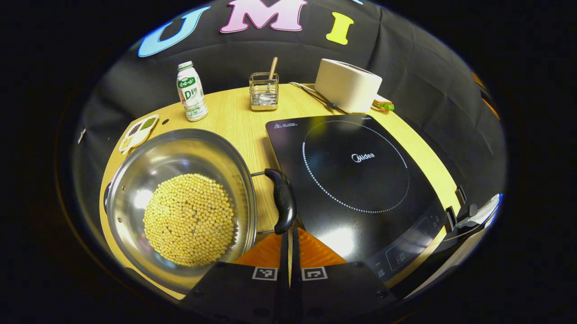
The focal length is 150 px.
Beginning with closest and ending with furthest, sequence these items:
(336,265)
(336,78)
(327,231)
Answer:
(336,265), (327,231), (336,78)

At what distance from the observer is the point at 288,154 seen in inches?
7.69

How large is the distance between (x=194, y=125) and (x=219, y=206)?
278 millimetres

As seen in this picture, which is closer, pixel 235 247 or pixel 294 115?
pixel 235 247

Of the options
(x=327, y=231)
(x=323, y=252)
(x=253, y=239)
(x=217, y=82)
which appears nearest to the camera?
(x=323, y=252)

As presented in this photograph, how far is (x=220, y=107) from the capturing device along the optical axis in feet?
1.222

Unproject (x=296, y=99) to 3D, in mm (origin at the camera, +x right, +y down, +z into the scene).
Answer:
(24, -235, 413)

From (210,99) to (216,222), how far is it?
1.556ft

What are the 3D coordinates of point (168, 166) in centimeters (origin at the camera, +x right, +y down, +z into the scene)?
(-21.4, 0.4, 19.1)

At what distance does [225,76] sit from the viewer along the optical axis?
1.437 ft

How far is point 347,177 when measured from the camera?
17.7 cm

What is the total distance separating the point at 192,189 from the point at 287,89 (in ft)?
1.562

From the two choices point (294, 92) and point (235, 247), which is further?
point (294, 92)

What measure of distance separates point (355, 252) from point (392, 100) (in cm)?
92.5

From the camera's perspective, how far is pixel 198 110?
304 mm

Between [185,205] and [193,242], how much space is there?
6.6cm

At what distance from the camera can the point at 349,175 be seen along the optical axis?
18.0 cm

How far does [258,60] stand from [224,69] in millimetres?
138

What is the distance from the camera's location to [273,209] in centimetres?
19.4

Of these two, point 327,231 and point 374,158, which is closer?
point 327,231

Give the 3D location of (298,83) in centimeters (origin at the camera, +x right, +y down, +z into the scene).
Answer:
(4.1, -39.9, 53.3)

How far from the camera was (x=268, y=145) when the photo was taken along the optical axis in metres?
0.272

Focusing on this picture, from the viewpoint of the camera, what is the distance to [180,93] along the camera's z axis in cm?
24.2
